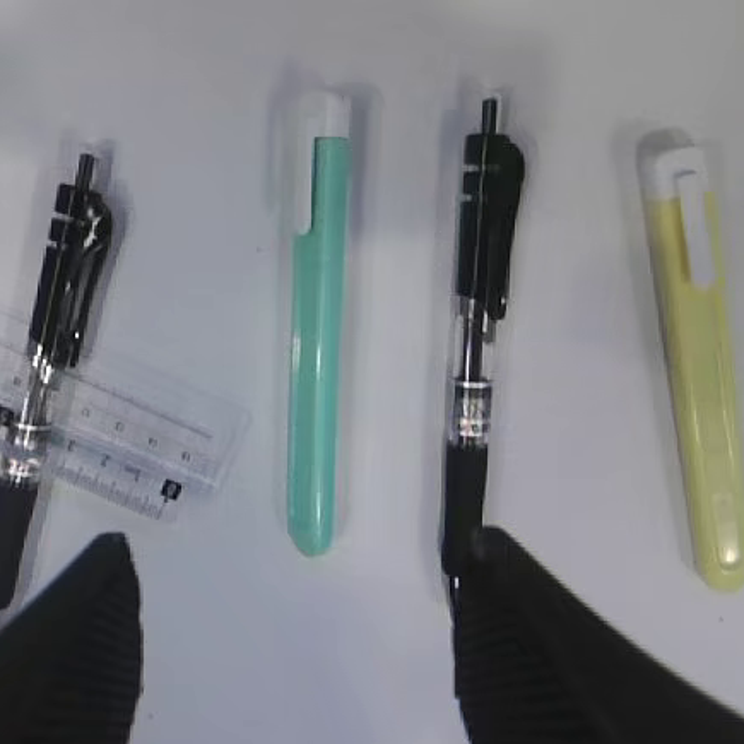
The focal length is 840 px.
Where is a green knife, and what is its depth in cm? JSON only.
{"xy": [318, 327], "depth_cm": 22.6}
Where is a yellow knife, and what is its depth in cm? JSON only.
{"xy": [700, 360], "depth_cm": 22.9}
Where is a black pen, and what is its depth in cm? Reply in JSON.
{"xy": [478, 375], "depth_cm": 23.2}
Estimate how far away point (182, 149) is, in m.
0.230
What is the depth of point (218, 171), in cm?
23.1
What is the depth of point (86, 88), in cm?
22.7
